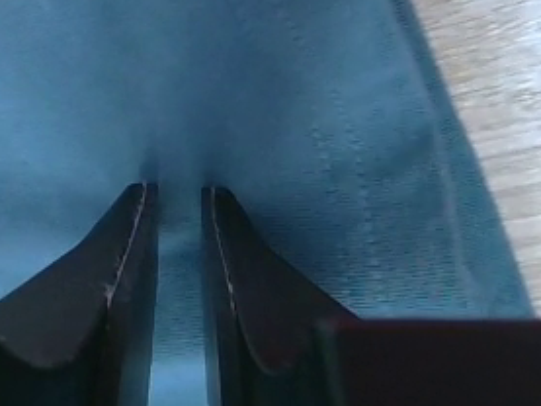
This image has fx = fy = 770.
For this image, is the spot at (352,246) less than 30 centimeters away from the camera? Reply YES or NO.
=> YES
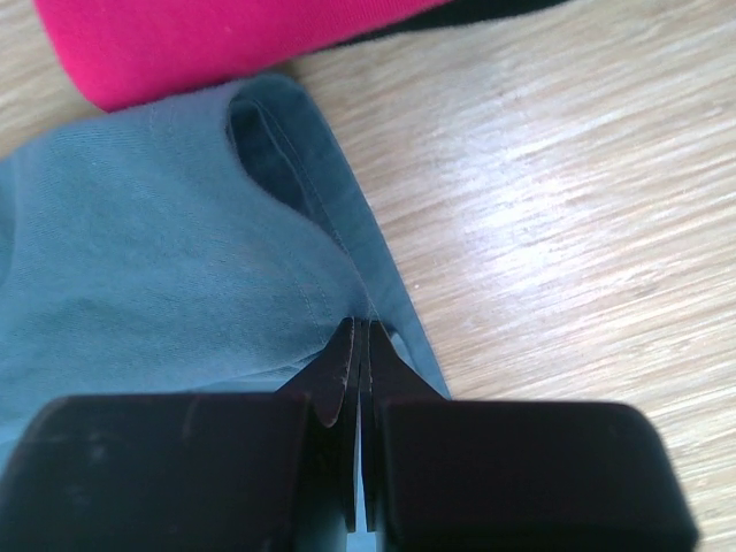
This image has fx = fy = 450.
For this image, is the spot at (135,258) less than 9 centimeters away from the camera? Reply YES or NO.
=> NO
